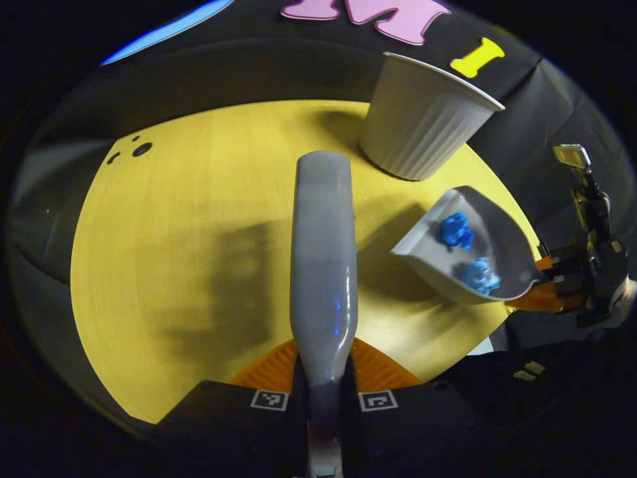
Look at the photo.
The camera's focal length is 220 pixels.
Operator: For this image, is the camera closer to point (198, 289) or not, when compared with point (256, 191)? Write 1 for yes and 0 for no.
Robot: 1
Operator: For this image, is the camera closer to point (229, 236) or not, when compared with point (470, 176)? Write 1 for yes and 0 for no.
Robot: 1
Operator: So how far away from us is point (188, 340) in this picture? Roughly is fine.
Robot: 18 cm
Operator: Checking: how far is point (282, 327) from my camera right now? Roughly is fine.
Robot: 21 cm
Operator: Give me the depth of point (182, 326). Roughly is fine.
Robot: 19 cm
